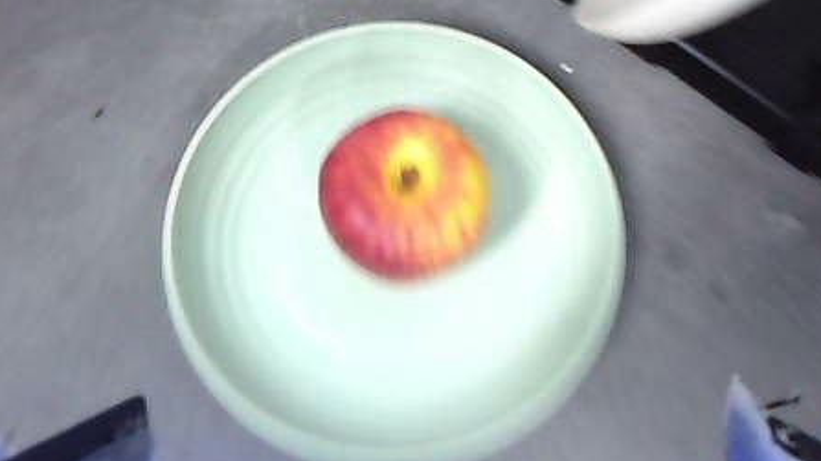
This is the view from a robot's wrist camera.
How wide is the apple, so I know how far to open the claw? Answer in inches. Digits only. Answer: 2.6
The green plate at (366,373) is how far from the apple at (403,180)? Answer in inches. Digits only. Answer: 4.0
